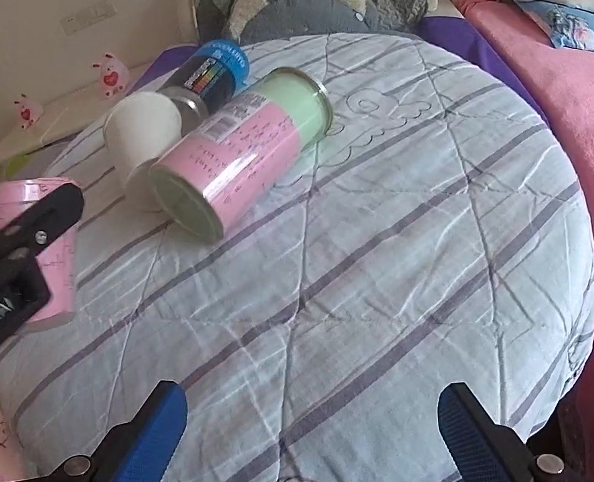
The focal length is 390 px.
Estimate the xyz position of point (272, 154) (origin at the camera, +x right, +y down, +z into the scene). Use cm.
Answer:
(-1.6, -5.8, 25.1)

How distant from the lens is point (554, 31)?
70.4 cm

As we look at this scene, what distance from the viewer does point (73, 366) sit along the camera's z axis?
21.3cm

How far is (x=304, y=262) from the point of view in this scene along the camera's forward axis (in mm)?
229

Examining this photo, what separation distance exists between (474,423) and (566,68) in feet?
2.899

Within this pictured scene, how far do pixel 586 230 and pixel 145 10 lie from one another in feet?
4.896

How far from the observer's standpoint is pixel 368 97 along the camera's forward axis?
0.344m

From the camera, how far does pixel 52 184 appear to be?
14.5 centimetres

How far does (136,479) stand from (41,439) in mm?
185

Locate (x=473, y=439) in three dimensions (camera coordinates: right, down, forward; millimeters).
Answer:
(46, 50, 82)

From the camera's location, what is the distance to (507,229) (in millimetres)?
213

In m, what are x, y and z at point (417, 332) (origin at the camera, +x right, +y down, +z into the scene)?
(0.061, 0.045, 0.183)

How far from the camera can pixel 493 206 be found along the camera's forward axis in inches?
8.97

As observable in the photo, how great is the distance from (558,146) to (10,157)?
168.2cm

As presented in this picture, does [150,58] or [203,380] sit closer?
[203,380]

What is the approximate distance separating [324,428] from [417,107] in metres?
0.278

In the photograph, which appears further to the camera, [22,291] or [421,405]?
[421,405]

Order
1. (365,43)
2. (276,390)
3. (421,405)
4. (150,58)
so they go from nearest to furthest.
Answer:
(421,405), (276,390), (365,43), (150,58)

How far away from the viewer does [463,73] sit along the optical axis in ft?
1.159

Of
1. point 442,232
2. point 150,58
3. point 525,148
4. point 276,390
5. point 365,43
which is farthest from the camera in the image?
point 150,58

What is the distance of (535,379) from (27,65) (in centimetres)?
198.6

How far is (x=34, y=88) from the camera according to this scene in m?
1.402

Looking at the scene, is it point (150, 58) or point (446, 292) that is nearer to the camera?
point (446, 292)
